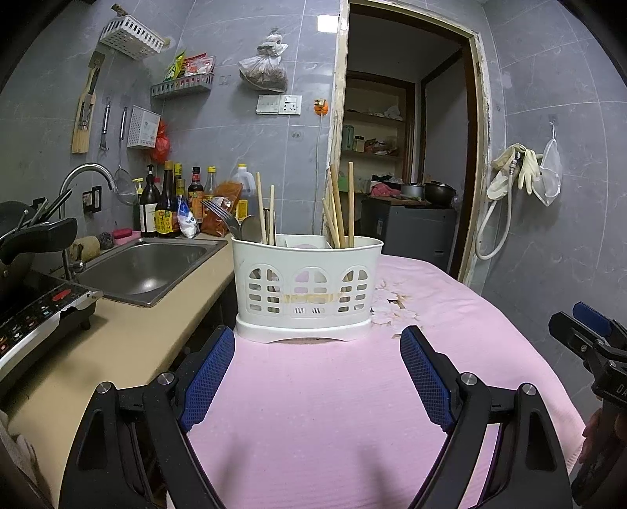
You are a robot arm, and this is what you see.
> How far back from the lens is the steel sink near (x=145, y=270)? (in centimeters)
65.2 centimeters.
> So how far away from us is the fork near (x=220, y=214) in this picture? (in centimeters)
27.9 centimeters.
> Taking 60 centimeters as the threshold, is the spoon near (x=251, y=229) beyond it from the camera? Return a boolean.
False
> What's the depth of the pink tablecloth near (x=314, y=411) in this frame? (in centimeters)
18.9 centimeters.
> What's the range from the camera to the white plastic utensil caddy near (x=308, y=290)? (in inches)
10.8 inches.
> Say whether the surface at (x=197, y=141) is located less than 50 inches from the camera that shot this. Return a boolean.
True
